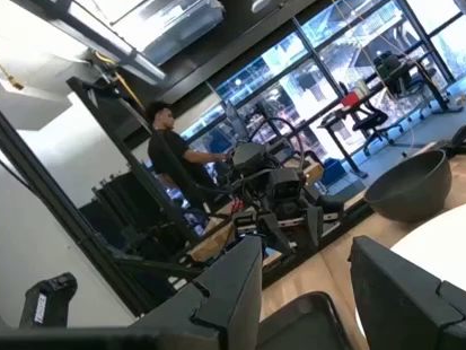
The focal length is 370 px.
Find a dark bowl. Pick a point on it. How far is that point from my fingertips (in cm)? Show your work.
Where the fingertips would meet: pixel (315, 258), depth ≈ 10.9 cm
Dark bowl: pixel (407, 193), depth ≈ 55.8 cm
Forward = object depth - fingertip depth = 55.8 - 10.9 = 44.9 cm
Right of the fingertips ≈ 18.4 cm
Down from the fingertips ≈ -2.1 cm
Distance = sqrt(forward^2 + right^2 + down^2) = sqrt(44.9^2 + 18.4^2 + (-2.1)^2) = 48.6 cm
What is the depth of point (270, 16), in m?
3.821
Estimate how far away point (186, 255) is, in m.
1.853
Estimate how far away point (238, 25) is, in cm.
382.0
